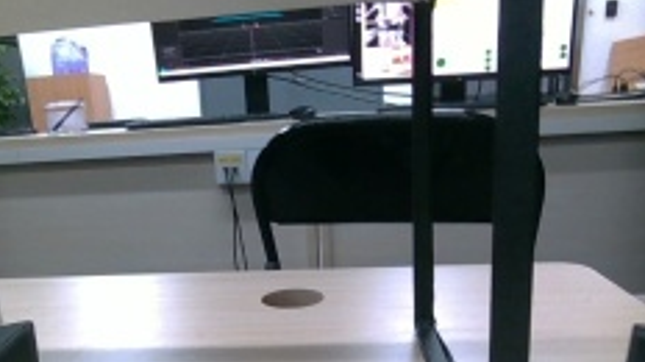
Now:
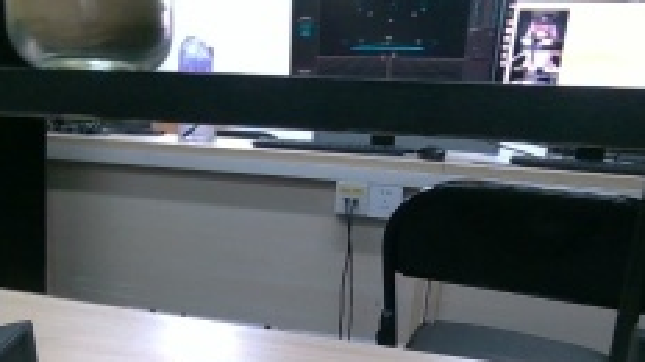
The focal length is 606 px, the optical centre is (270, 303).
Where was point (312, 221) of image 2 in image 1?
[197, 195]
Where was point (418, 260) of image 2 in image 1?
[289, 206]
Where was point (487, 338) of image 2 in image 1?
hidden
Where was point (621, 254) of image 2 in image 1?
[469, 168]
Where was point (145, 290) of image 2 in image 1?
hidden
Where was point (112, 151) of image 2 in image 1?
out of view
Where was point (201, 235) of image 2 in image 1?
[86, 227]
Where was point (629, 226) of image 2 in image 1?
[470, 140]
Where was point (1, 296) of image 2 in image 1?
out of view
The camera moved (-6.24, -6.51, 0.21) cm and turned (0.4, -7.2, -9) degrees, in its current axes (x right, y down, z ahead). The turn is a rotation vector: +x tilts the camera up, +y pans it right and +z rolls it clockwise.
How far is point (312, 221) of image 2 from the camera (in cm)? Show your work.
Same point in image 1: (197, 195)
Lens distortion: small
Without the rotation = (197, 195) rotated by (-0.4, 7.2, 9) degrees = (291, 196)
Disparity in y = 196 − 221 = -25 px
Pixels from centre = 196 − 303 = -107 px
Depth = (focal length × move down − pixels from centre × move ahead) / disparity = (606 × (-6.51) − (-107) × 0.21) / (-25) = (-3945.06 − (-22.47)) / (-25) = -3922.59 / (-25) = 156.9 cm
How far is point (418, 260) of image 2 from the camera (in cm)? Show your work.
Same point in image 1: (289, 206)
Lens distortion: small
Without the rotation = (289, 206) rotated by (-0.4, 7.2, 9) degrees = (380, 219)
Disparity in y = 219 − 260 = -41 px
Pixels from centre = 219 − 303 = -84 px
Depth = (focal length × move down − pixels from centre × move ahead) / disparity = (606 × (-6.51) − (-84) × 0.21) / (-41) = (-3945.06 − (-17.64)) / (-41) = -3927.42 / (-41) = 95.8 cm
